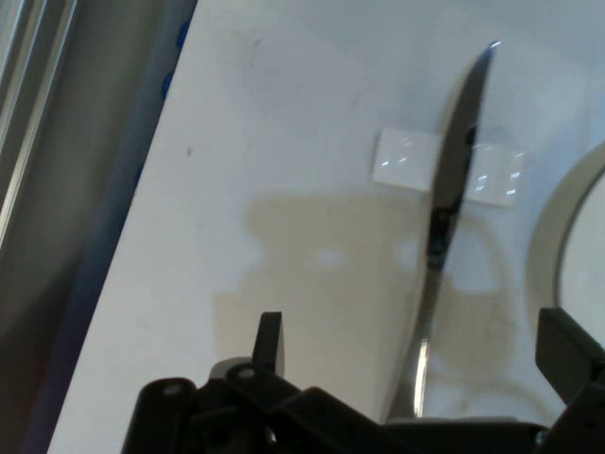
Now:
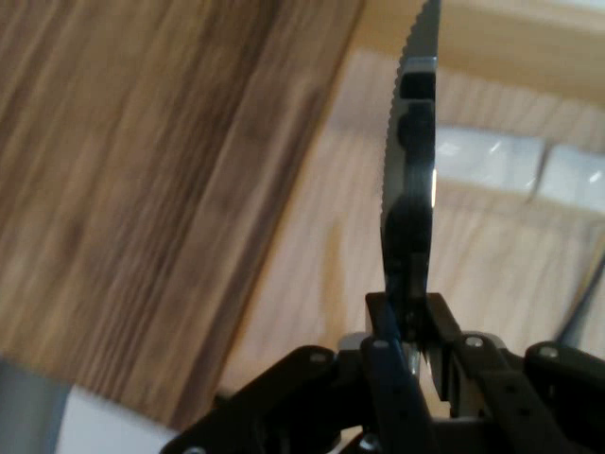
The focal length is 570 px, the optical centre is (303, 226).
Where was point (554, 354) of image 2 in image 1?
on the gripper
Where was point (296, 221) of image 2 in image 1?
out of view
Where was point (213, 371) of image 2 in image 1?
out of view
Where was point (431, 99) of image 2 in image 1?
moved
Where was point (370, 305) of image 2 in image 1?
on the gripper
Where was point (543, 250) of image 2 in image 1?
out of view
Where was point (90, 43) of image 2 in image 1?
out of view
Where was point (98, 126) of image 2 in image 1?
out of view
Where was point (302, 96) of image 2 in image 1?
out of view
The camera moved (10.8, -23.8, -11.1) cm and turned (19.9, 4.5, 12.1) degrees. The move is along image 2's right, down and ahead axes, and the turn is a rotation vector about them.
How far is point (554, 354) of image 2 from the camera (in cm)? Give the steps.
Same point in image 1: it moves with the camera, so can't triangulate
Estimated depth: about 13.6 cm
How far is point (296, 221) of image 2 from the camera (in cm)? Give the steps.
Same point in image 1: out of view, so can't triangulate
Estimated depth: about 48.3 cm
